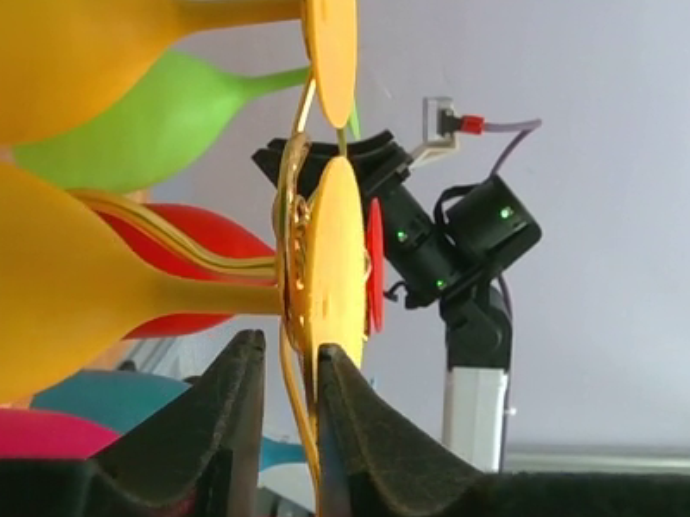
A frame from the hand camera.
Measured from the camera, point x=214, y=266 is 268 millimeters away.
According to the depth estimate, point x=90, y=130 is 318 millimeters from the camera.
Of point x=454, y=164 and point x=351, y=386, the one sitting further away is point x=454, y=164.
